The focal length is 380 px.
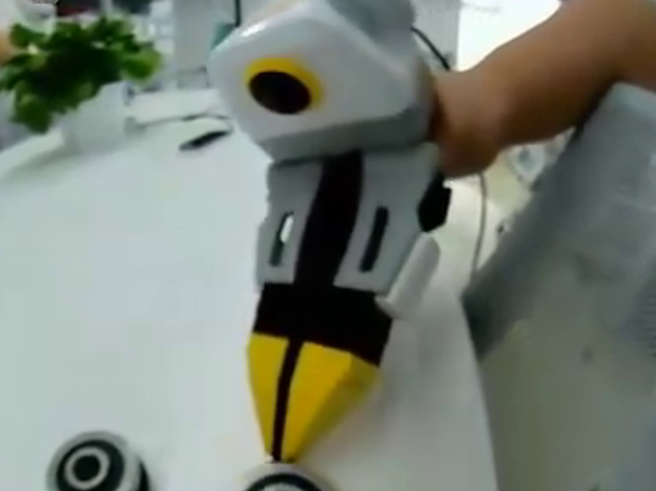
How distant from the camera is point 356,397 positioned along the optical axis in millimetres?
133

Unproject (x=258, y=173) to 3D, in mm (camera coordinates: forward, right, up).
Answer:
(462, -82, 90)

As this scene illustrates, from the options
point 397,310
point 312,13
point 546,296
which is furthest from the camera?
point 546,296

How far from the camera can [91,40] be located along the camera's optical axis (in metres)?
0.55

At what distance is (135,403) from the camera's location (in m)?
0.16

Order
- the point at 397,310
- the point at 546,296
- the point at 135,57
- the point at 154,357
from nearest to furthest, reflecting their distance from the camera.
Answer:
the point at 397,310
the point at 154,357
the point at 546,296
the point at 135,57

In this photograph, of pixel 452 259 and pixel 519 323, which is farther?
pixel 452 259

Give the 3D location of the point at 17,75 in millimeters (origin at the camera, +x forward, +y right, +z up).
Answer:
(495, -543, 363)

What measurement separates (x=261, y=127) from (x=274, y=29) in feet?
0.15

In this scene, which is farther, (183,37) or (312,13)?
(183,37)

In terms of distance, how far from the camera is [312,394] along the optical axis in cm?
12.6

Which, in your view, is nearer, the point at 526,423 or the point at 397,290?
the point at 397,290

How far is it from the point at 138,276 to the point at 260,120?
172 mm

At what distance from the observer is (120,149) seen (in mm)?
628

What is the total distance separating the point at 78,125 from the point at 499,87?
0.73 metres

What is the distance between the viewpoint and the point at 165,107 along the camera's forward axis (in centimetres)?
107.1

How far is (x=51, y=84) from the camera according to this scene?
53.6cm

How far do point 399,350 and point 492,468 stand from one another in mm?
84

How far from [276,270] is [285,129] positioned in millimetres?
58

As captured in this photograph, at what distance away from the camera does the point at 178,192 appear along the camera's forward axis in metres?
0.41

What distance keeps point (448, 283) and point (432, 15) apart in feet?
15.69

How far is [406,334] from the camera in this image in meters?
0.22

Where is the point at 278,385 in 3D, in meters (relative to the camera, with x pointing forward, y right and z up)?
(0.135, -0.018, -0.052)
